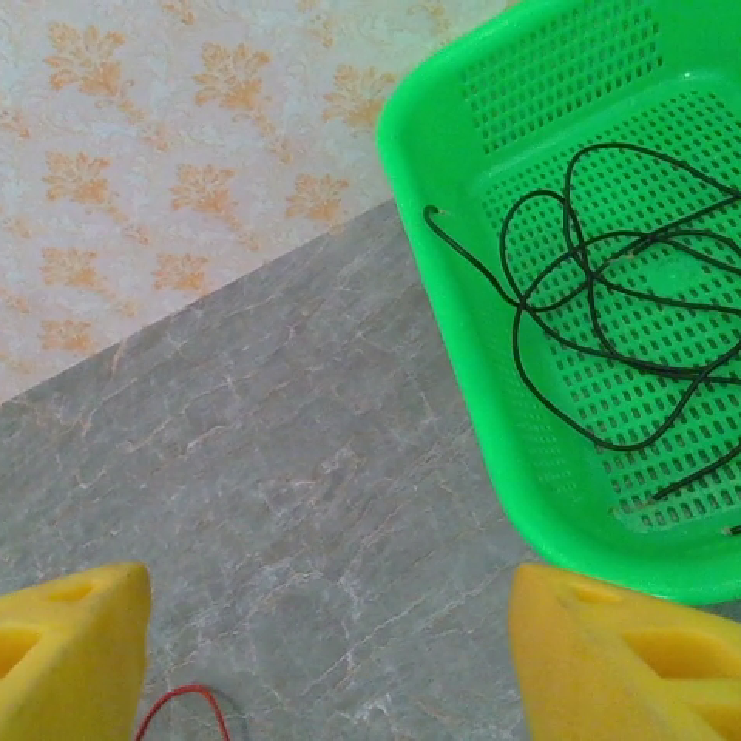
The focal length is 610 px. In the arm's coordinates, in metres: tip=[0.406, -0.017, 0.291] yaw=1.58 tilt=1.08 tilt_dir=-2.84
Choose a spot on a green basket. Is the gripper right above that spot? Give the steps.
Green basket: at (446, 280)
Where the gripper would land: (590, 687)
Offset right in the picture ≈ -0.020 m
Offset up in the picture ≈ 0.193 m
Picture right, in the arm's axes = (cos(yaw), sin(yaw)) = (cos(1.58), sin(1.58)) = (-0.009, 1.000)
Picture up, in the arm's axes = (-sin(yaw), cos(yaw)) = (-1.000, -0.009)
Move = offset right × picture right + offset up × picture up = -0.020 × (-0.009, 1.000) + 0.193 × (-1.000, -0.009) = (-0.193, -0.022) m
New position = tip + move = (0.406, -0.017) + (-0.193, -0.022) = (0.213, -0.039) m
Distance to move = √((-0.193)² + (-0.022)²) = 0.194 m
Lined up (within 0.02 m)? 0.194 ≥ 0.02, so no
